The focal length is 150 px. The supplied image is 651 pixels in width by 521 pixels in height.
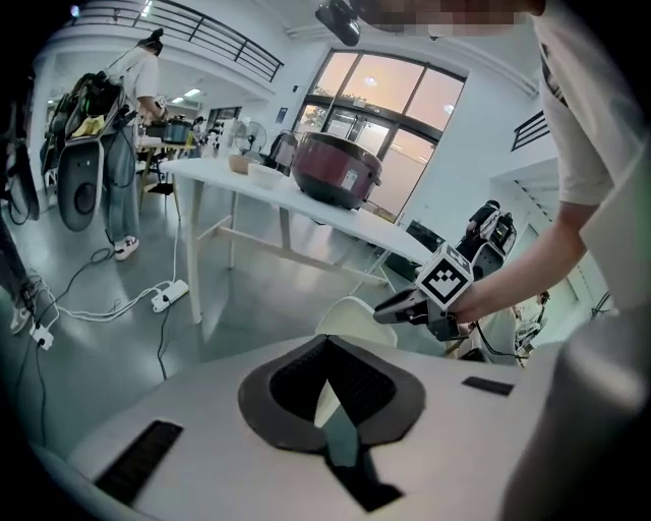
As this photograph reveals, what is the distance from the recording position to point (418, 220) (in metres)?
2.722

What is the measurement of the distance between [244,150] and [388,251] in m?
4.359

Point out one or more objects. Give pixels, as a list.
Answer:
- bin (351, 316)

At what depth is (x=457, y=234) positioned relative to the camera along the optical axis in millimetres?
2456

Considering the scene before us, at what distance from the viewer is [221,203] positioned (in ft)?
6.079

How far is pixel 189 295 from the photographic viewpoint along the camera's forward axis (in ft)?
2.357

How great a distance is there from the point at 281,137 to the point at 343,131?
1489 millimetres

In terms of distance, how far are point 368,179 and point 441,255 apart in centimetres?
42.0

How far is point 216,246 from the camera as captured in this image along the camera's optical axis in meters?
1.146

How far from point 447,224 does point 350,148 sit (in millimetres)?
3113

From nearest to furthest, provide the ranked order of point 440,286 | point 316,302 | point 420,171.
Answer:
point 440,286 < point 316,302 < point 420,171

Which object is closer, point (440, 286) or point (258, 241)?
point (440, 286)

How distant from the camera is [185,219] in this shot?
124.7cm

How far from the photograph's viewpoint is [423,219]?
8.760 feet

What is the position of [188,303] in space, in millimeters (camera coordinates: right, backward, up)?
(-782, -683, -250)

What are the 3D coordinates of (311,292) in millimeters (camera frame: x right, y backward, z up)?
(-118, -1216, -263)

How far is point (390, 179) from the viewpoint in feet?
9.853

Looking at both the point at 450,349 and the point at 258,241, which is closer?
the point at 258,241
